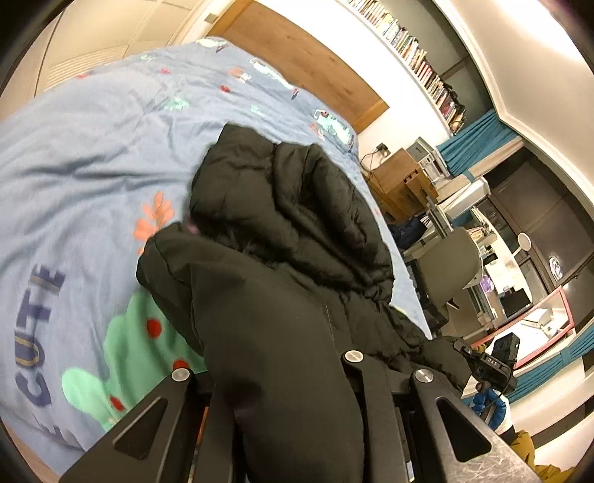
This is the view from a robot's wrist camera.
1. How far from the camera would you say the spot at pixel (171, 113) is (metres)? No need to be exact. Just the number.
0.39
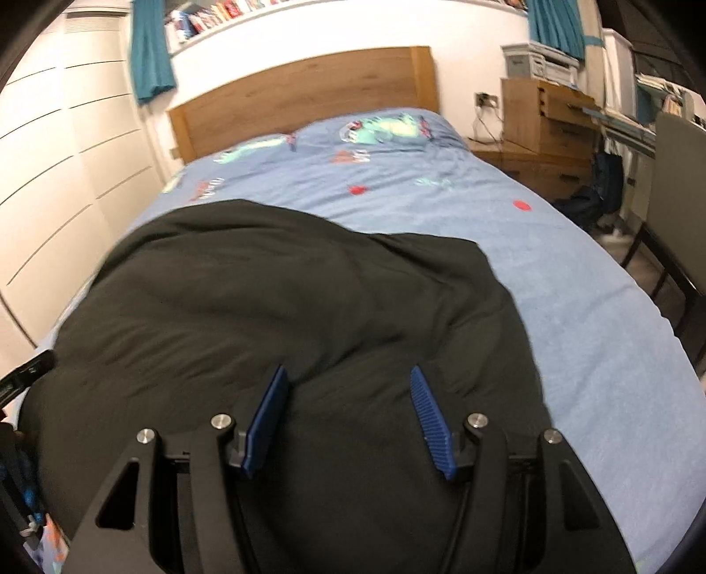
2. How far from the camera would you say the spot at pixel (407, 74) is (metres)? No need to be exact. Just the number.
1.05
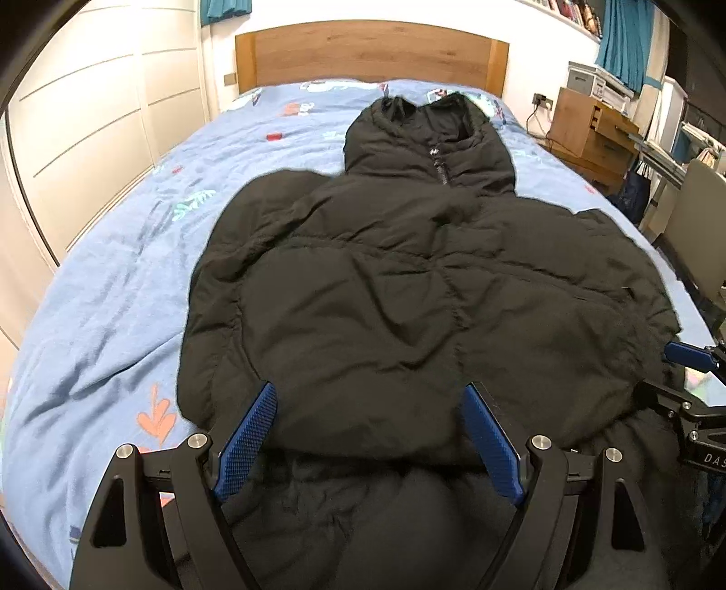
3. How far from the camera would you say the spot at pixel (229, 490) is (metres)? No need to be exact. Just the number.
0.06
